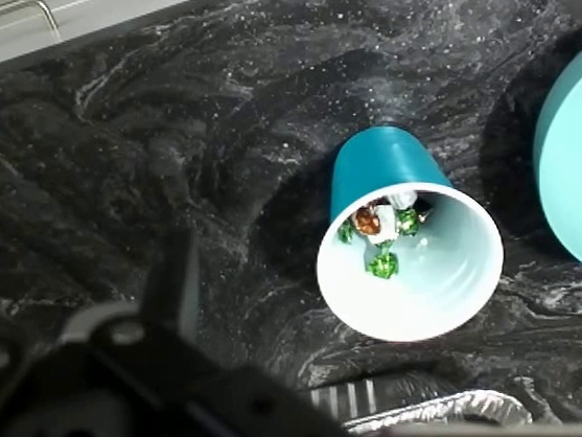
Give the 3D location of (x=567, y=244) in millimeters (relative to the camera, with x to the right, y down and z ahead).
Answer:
(163, 15, 462)

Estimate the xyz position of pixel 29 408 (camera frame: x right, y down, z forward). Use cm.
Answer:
(-3.5, 2.5, 10.4)

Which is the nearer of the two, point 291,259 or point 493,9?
point 493,9

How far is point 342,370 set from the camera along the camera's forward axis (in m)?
0.595

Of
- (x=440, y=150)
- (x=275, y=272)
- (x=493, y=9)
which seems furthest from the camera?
(x=275, y=272)

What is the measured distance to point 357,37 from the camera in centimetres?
46.1

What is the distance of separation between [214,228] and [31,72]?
15.9 centimetres

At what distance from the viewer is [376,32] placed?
0.461 m

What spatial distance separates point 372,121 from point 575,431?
0.400m

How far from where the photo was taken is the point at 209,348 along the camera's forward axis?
58.3 centimetres

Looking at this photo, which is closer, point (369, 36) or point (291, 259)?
point (369, 36)

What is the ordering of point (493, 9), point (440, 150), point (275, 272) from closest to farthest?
point (493, 9), point (440, 150), point (275, 272)

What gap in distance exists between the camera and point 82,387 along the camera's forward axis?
4.41 inches

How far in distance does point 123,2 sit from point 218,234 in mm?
184

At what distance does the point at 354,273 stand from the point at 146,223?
0.153m

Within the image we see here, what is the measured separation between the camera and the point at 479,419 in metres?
0.604

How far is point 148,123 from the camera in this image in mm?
486

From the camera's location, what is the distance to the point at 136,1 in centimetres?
53.1

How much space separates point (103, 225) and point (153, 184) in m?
0.049

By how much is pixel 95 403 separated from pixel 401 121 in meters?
0.402

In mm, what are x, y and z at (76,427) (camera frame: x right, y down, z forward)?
(-32, 31, 114)

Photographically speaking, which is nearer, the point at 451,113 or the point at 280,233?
the point at 451,113

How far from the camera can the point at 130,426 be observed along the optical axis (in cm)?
11.2
